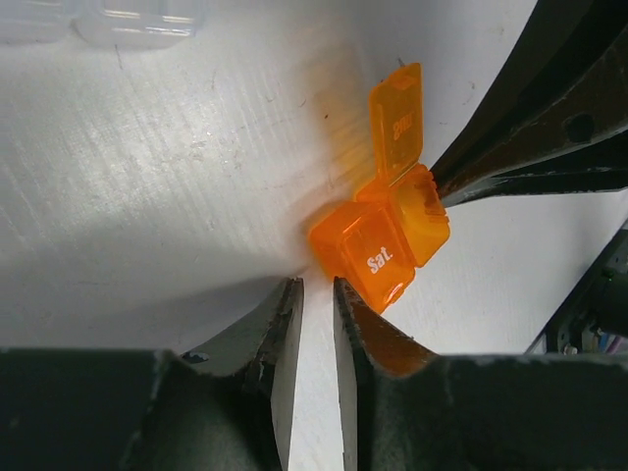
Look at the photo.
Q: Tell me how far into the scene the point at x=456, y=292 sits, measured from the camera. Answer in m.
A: about 0.230 m
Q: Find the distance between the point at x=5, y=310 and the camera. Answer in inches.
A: about 3.9 in
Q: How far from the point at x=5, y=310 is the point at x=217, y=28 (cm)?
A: about 10.1 cm
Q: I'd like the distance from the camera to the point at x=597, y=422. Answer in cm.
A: about 3.0 cm
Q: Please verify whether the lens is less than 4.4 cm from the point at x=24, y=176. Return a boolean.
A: false
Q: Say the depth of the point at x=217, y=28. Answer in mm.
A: about 121 mm
